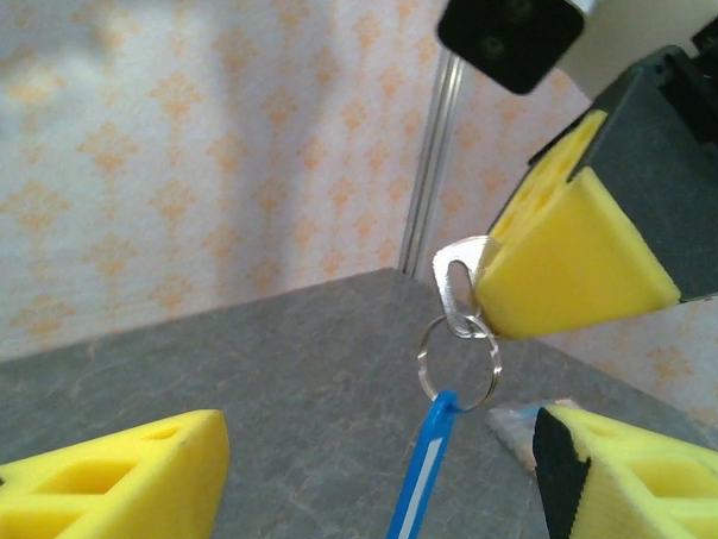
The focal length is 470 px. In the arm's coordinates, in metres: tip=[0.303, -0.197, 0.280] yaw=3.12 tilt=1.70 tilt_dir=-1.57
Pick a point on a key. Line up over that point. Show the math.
Key: at (457, 279)
Where the gripper would land: below the picture
Offset right in the picture: about 0.014 m
Offset up in the picture: about 0.030 m
Picture right, in the arm's axes = (cos(yaw), sin(yaw)) = (cos(3.12), sin(3.12)) = (-1.000, 0.022)
Picture up, in the arm's axes = (-sin(yaw), cos(yaw)) = (-0.022, -1.000)
Move = offset right * picture right + offset up * picture up = 0.014 * (-1.000, 0.022) + 0.030 * (-0.022, -1.000) = (-0.015, -0.030) m
Target = tip + move = (0.303, -0.197) + (-0.015, -0.030) = (0.288, -0.227) m
Length of the move = sqrt((-0.015)^2 + (-0.030)^2) = 0.034 m
Already lined up (within 0.02 m)? 0.034 >= 0.02, so no
